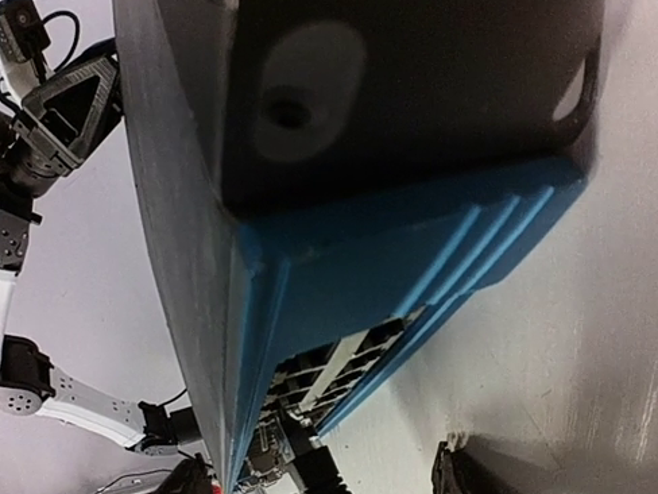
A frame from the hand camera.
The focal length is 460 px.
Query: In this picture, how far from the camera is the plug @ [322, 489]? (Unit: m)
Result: Maybe 0.094 metres.
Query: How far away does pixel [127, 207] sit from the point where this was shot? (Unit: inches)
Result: 32.4 inches.
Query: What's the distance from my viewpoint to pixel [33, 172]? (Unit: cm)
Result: 34.3 centimetres, roughly.
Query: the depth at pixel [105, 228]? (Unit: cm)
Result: Approximately 80.9 centimetres.
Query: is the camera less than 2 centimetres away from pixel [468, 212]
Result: No.
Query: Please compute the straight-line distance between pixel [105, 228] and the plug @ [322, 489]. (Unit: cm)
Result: They're about 83.4 centimetres apart.
